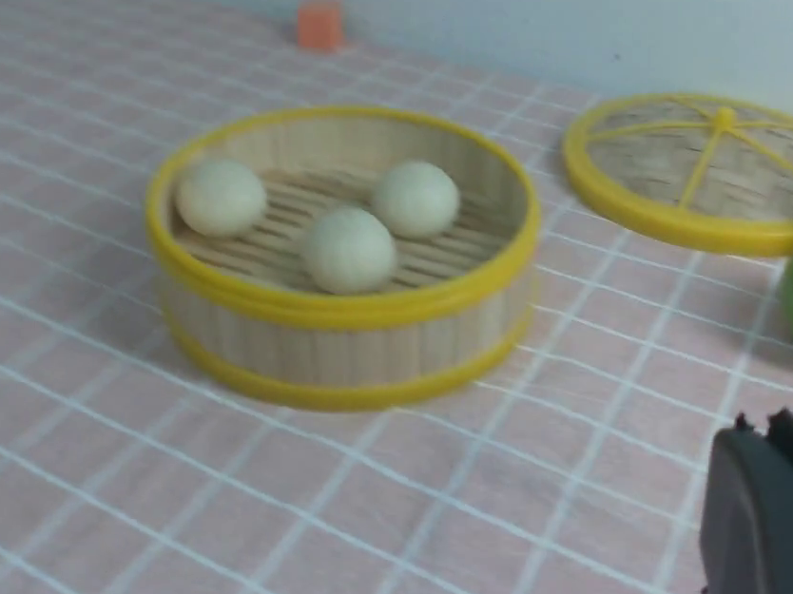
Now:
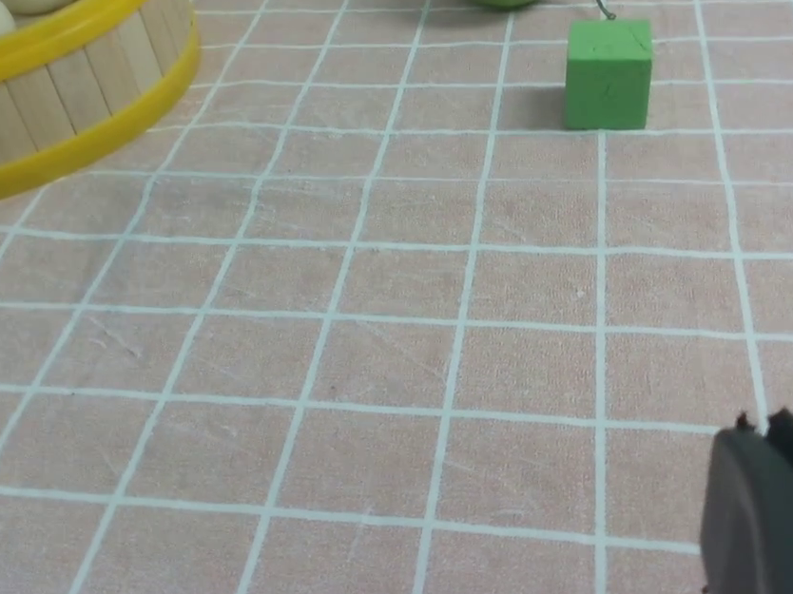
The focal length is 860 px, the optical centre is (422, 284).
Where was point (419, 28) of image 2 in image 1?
[744, 355]
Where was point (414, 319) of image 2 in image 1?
out of view
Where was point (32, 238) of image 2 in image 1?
[368, 468]
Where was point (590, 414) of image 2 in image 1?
out of view
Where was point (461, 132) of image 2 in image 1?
hidden
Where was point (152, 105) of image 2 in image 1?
[488, 363]
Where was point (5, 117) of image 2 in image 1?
[378, 355]
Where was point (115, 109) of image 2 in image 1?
[460, 363]
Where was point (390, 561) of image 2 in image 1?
out of view
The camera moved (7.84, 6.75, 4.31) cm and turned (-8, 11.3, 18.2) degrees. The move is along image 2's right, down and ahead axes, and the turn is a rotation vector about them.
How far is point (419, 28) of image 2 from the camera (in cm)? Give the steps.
Same point in image 1: (744, 355)
Lens distortion: small
Without the rotation = (744, 355) rotated by (8, -11.3, -18.2) degrees = (552, 162)
Shift in y = 162 − 28 = 134 px
Pixels from centre = 162 − 284 = -122 px
Depth = (focal length × move down − pixels from centre × move ahead) / shift = (860 × 6.75 − (-122) × 4.31) / 134 = (5805 − (-525.82)) / 134 = 6330.82 / 134 = 47.2 cm
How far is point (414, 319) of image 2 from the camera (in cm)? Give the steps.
Same point in image 1: out of view, so can't triangulate
Depth ≈ 31.0 cm
